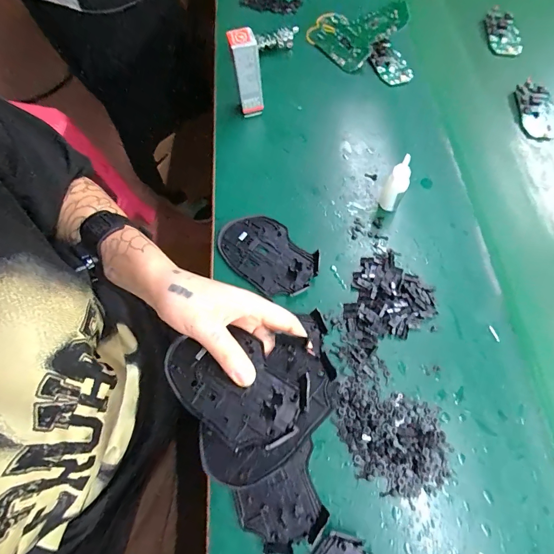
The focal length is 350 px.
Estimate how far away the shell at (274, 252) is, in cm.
37.7
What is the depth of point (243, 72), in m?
0.412
